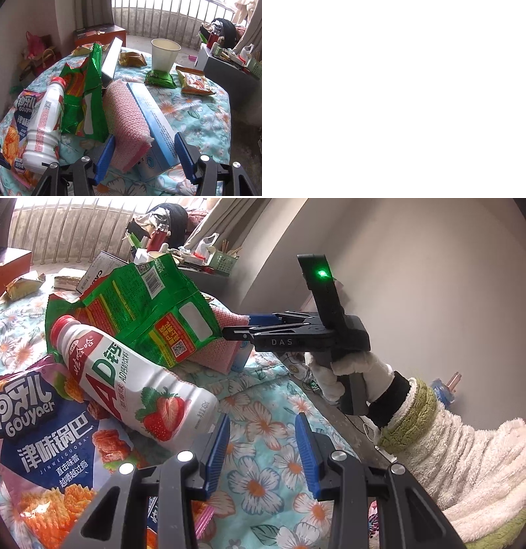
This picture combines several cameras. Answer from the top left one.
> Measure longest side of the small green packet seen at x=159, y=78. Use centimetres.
7.1 centimetres
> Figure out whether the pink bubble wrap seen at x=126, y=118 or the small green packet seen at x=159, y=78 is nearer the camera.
the pink bubble wrap
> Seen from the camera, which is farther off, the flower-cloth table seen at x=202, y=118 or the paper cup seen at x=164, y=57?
the paper cup
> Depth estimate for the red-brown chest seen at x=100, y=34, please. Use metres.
0.750 metres
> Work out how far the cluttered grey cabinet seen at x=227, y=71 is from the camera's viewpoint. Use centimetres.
70.5 centimetres
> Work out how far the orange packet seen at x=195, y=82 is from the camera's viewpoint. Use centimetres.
27.9 centimetres
